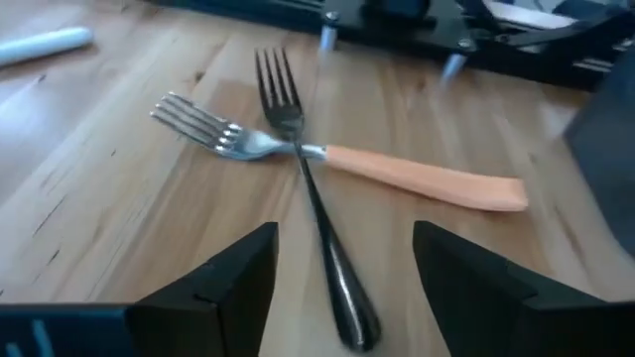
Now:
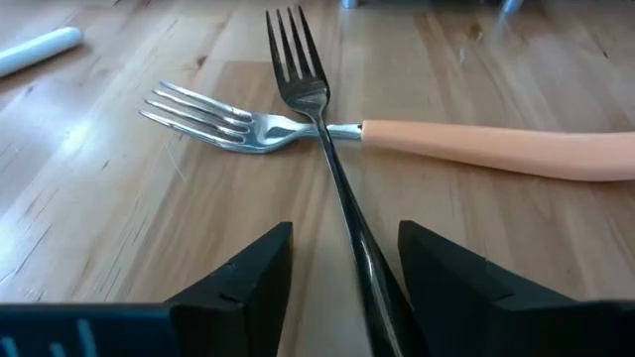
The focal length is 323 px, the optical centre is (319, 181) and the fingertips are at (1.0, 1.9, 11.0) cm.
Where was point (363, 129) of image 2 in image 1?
[326, 151]
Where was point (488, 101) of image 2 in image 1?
[423, 141]
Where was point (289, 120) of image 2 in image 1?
[270, 137]
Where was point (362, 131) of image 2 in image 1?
[326, 153]
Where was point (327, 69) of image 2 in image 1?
[304, 100]
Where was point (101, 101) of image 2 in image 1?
[110, 97]
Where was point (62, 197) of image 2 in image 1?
[75, 174]
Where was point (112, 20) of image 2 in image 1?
[120, 24]
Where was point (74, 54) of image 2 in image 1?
[83, 51]
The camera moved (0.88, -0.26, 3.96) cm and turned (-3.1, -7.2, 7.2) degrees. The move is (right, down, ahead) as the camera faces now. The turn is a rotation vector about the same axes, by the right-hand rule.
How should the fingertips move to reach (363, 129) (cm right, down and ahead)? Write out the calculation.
Same point in image 1: (326, 151)
Lens distortion: small
Corrected for the turn = (326, 151) rotated by (3.1, 7.2, -7.2) degrees = (362, 130)
Shift in x = 362 - 363 = -1 px, too small to triangulate
Estimated depth ~ 11.9 cm
Right of the camera = (x - centre x) * depth / focal length = (363 - 319) * 11.9 / 323 = 1.6 cm
Down from the camera = (y - centre y) * depth / focal length = (129 - 181) * 11.9 / 323 = -1.9 cm
From the fingertips = (right, down, depth) - fingertips = (1.6, -1.9, 11.9) - (1.0, 1.9, 11.0) = (0.6, -3.8, 0.9) cm
Between the fingers? no
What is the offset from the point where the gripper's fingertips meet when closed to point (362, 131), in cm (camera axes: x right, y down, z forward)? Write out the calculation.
Same point in image 1: (326, 153)
Lens distortion: small
Corrected for the turn = (326, 153) rotated by (3.1, 7.2, -7.2) degrees = (362, 132)
Shift in y = 132 - 131 = 1 px, too small to triangulate
Estimated depth ~ 11.9 cm
Right of the camera = (x - centre x) * depth / focal length = (362 - 319) * 11.9 / 323 = 1.6 cm
Down from the camera = (y - centre y) * depth / focal length = (131 - 181) * 11.9 / 323 = -1.8 cm
From the fingertips = (right, down, depth) - fingertips = (1.6, -1.8, 11.9) - (1.0, 1.9, 11.0) = (0.6, -3.7, 0.9) cm
Between the fingers? no
